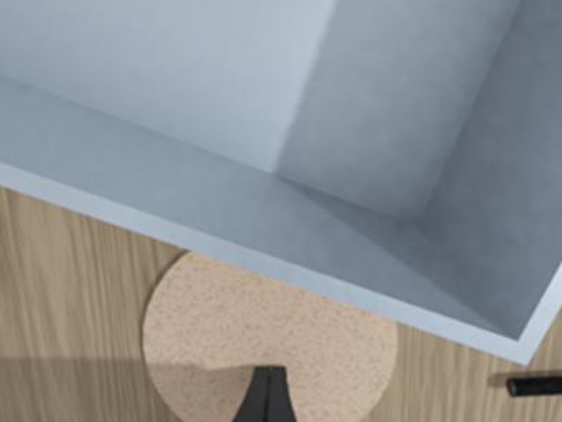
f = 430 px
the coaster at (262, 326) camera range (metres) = 0.18
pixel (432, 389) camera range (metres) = 0.19
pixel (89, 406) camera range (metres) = 0.20
